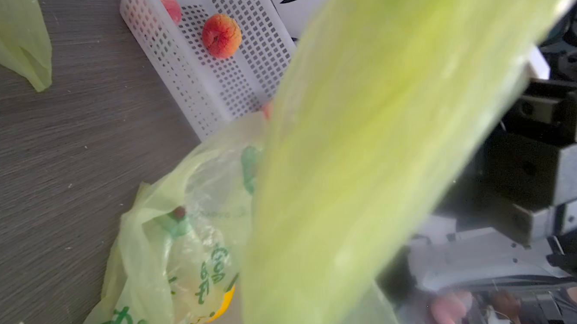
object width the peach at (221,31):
64 millimeters
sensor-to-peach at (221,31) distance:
474 millimeters
